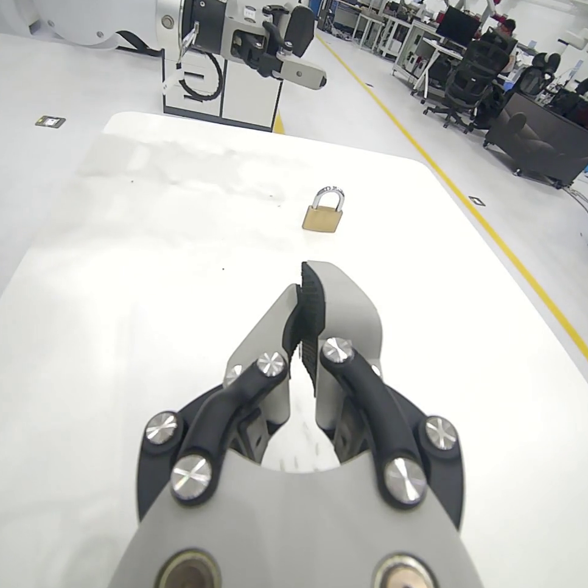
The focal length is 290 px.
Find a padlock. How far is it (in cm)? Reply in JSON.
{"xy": [321, 218], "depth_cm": 37.1}
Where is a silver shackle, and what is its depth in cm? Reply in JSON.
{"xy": [340, 193], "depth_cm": 35.6}
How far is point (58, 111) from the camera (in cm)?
179.3
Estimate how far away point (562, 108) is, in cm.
291.6
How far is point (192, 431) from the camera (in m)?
0.067
